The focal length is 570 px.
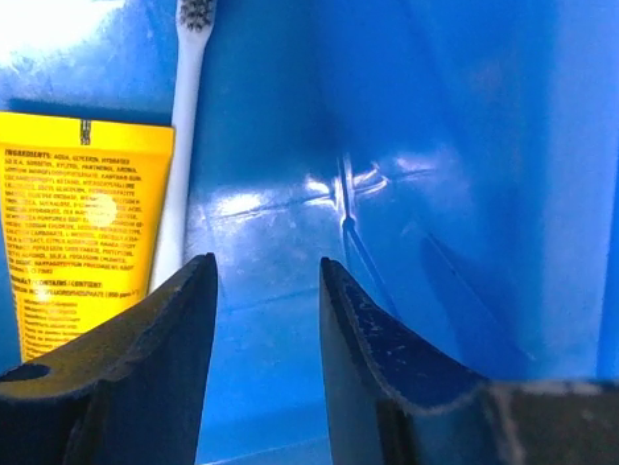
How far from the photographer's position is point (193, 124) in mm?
163

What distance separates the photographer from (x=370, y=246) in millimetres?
187

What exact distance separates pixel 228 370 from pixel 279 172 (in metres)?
0.077

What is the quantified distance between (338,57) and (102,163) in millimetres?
74

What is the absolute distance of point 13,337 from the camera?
188 mm

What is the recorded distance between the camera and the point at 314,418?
0.738ft

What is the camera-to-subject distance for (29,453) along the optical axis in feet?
0.164

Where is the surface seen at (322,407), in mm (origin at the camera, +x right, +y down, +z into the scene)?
(5, 67, 224)

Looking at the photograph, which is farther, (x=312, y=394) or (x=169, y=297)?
(x=312, y=394)

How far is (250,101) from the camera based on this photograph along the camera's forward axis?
164 mm

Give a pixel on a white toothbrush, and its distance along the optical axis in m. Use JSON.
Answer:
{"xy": [186, 107], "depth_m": 0.158}

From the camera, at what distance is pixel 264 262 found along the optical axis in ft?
0.621

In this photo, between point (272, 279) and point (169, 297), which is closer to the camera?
point (169, 297)

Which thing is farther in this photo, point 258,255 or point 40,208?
point 258,255

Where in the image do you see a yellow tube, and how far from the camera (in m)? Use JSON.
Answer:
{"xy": [82, 226], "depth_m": 0.165}

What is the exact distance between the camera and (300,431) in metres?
0.227

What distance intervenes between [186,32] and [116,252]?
6.8 cm

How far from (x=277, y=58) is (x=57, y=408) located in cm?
12.9

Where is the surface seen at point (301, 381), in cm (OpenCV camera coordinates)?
(-0.3, 5.5, 21.5)
